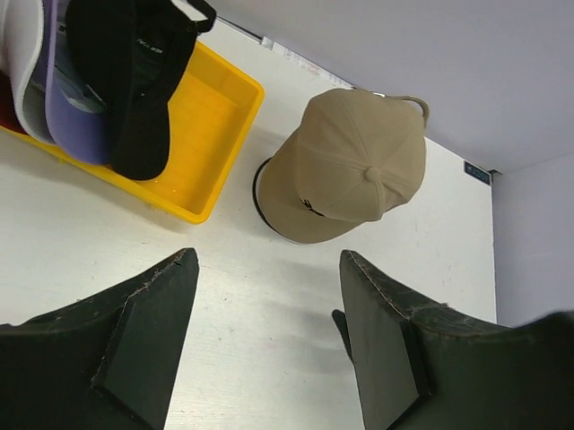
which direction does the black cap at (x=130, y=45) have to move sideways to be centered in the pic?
right

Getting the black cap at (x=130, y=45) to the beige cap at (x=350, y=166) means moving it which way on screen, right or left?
right

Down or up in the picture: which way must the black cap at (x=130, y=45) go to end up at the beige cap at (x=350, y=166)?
down

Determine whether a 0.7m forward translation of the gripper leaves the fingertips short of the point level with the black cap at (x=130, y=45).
no

